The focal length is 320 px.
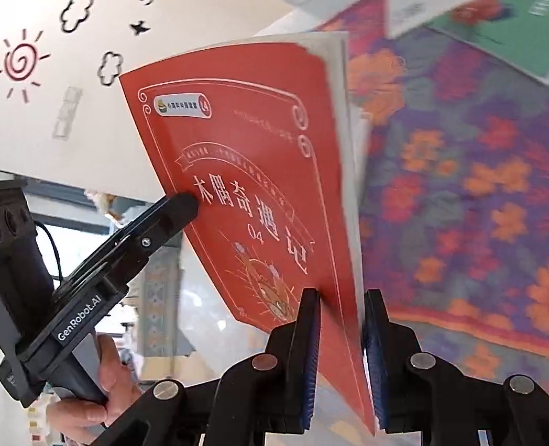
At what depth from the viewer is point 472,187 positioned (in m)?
0.203

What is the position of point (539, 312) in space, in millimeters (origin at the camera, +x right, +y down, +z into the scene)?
(163, 59, 146)

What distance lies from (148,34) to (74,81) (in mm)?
443

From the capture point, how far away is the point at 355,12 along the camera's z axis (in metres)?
0.356

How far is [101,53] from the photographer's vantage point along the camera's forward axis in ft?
4.185

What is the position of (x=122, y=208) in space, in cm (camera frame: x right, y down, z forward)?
(-88.3, -8.0, 171.6)

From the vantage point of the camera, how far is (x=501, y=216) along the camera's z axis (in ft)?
0.594

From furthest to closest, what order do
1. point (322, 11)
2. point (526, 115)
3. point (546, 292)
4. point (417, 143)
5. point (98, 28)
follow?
point (98, 28)
point (322, 11)
point (417, 143)
point (526, 115)
point (546, 292)

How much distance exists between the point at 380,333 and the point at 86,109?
5.378 ft

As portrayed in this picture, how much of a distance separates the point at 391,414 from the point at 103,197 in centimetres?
206.3

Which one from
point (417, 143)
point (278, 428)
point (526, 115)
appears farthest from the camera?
point (417, 143)

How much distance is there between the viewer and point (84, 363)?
0.573 feet

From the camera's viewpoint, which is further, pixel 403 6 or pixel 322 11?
pixel 322 11

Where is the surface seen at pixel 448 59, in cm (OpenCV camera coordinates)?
(14.9, -14.9, 23.1)

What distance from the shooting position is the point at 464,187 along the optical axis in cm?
20.9

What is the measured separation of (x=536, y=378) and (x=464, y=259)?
0.102 metres

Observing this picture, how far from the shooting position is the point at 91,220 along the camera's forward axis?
4.283 m

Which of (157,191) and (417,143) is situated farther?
(157,191)

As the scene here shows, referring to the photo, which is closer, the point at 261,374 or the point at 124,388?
the point at 261,374

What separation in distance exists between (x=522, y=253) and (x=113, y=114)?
163.0 centimetres

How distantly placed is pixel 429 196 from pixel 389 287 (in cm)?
8.3

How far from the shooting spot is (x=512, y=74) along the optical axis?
0.585 feet

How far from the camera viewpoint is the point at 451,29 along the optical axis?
22.8 cm
